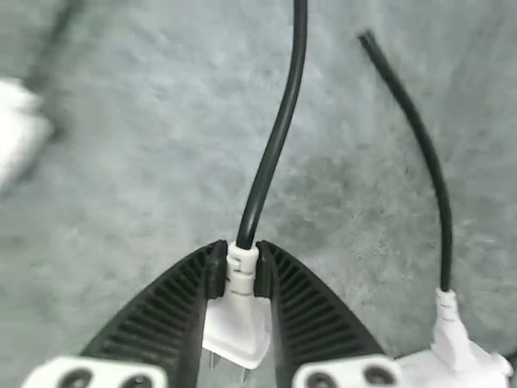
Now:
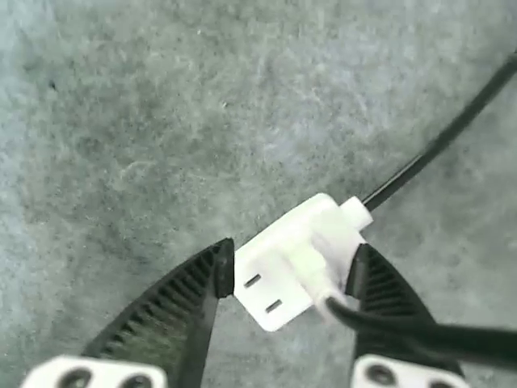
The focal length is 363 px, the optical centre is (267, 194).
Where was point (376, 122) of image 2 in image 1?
[85, 75]
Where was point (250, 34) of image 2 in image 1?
out of view
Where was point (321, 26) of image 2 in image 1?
out of view
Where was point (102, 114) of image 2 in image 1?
out of view
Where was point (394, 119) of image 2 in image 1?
[102, 76]
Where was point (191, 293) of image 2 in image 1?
on the gripper
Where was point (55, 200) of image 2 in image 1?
out of view
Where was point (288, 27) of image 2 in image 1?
out of view
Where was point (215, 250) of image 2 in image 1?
on the gripper
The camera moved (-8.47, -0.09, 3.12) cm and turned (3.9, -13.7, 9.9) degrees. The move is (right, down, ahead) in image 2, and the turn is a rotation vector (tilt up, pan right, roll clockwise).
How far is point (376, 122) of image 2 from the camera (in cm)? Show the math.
In image 1: (85, 75)
Lens distortion: small
With the camera's turn undone = (85, 75) rotated by (-3.9, 13.7, -9.9) degrees = (172, 133)
Shift in x = 172 - 376 = -204 px
Pixels from centre = 172 - 267 = -95 px
Depth = (focal length * move right - pixels from centre * move ahead) / shift = (363 * (-8.47) - (-95) * 3.12) / (-204) = (-3074.61 - (-296.4)) / (-204) = -2778.21 / (-204) = 13.6 cm
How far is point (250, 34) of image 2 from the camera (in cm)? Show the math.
In image 1: out of view, so can't triangulate
Depth by eye: about 13.8 cm
